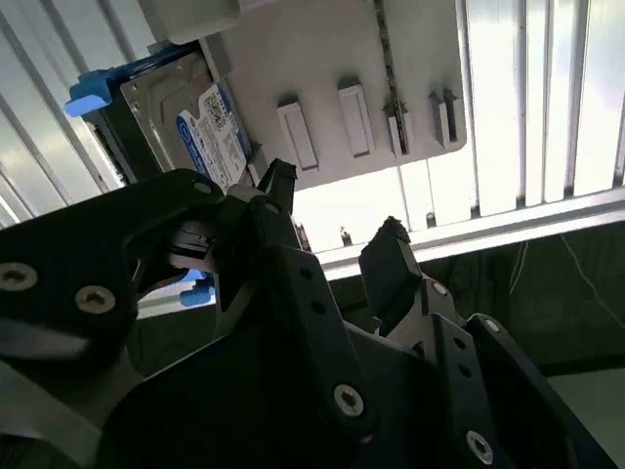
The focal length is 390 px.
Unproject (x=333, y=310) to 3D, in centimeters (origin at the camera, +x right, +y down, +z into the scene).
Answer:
(0.5, 1.6, 8.1)

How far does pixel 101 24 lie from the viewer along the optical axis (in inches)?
10.93

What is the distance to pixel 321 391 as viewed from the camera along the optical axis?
6.2 cm

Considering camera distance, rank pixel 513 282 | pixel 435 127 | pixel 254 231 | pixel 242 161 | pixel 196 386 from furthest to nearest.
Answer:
pixel 513 282 > pixel 435 127 > pixel 242 161 > pixel 254 231 > pixel 196 386

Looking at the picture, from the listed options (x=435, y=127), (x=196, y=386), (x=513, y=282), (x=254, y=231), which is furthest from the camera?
(x=513, y=282)

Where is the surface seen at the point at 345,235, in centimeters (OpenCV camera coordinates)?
(3.3, 0.3, 37.2)

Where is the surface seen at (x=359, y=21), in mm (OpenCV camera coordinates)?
(34, -146, 266)

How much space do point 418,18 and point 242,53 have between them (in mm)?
125

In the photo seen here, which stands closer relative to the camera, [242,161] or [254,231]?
[254,231]

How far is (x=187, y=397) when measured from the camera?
2.42 inches

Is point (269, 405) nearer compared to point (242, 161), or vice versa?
point (269, 405)

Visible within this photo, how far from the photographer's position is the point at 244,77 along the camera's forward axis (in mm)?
286

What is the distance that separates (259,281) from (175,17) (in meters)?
0.115

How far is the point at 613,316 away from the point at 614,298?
0.300 ft

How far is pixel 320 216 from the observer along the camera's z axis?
358 millimetres

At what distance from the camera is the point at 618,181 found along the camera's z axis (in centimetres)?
33.1

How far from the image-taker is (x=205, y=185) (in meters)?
0.105

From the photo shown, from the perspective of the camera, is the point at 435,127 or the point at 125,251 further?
the point at 435,127

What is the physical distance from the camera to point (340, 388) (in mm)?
64

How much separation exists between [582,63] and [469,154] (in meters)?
0.099

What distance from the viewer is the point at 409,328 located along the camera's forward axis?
10.8cm

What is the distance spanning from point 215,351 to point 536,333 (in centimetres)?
174.8
